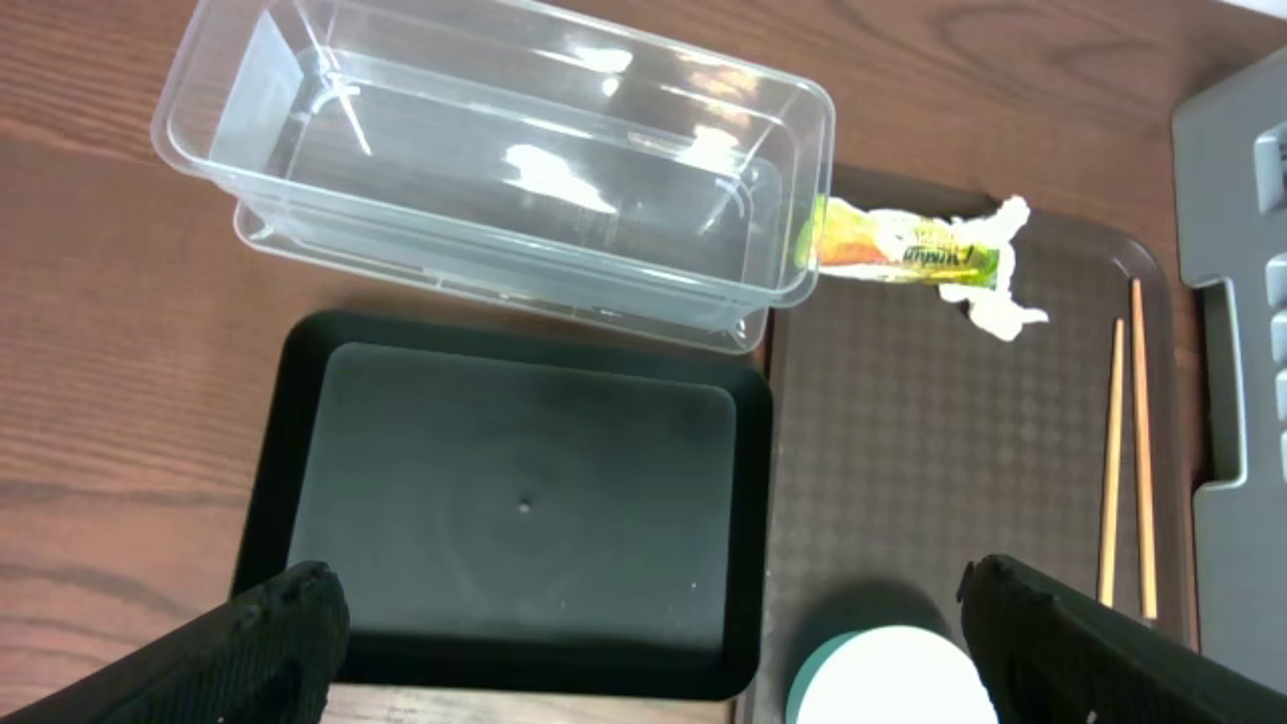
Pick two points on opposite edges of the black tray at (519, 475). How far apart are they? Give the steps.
True size ≈ 28.6 cm
Edges: (257, 485), (763, 551)
Apparent size = √((763 − 257)² + (551 − 485)²) = 510 px
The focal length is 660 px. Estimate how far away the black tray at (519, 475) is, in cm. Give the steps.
Distance from the camera = focal length × true size / apparent size = 660 × 28.6 / 510 = 37.0 cm
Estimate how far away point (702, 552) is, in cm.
39.2
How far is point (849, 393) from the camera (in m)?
0.427
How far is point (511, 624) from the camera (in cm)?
36.6
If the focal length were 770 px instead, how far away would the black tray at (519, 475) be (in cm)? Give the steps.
Distance from the camera = focal length × true size / apparent size = 770 × 28.6 / 510 = 43.2 cm
